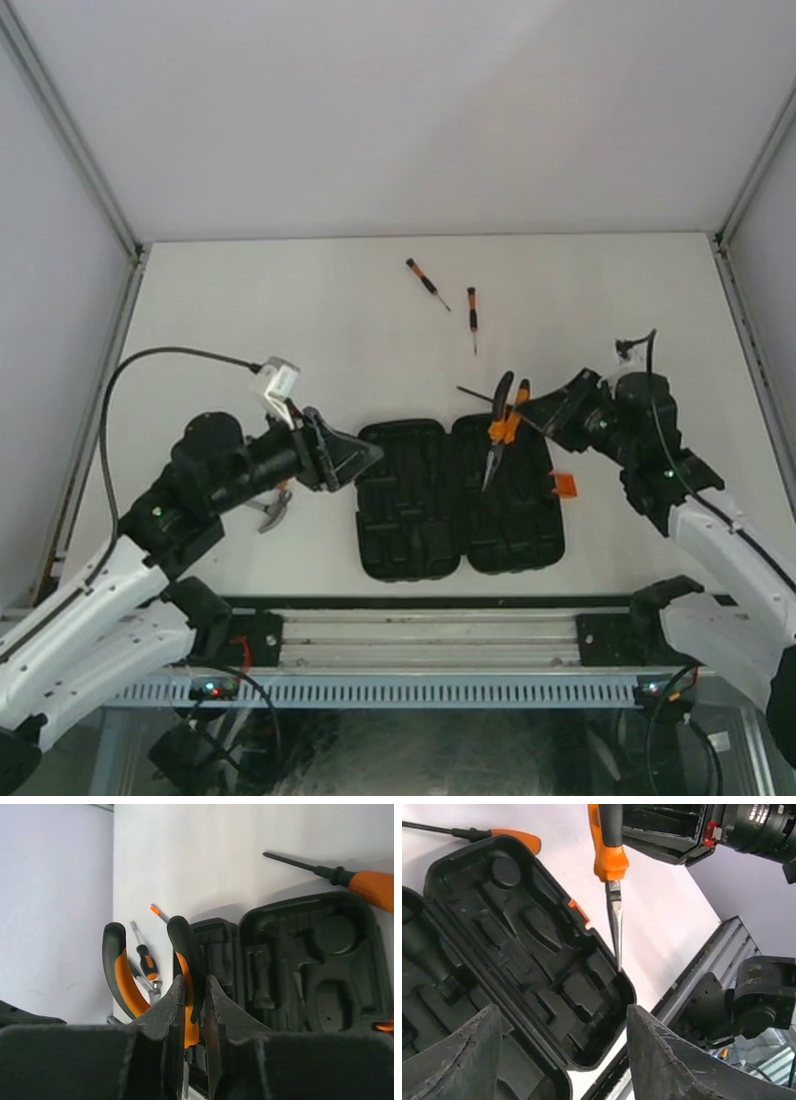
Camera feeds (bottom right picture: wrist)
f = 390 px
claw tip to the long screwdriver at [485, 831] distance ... 35.1 cm
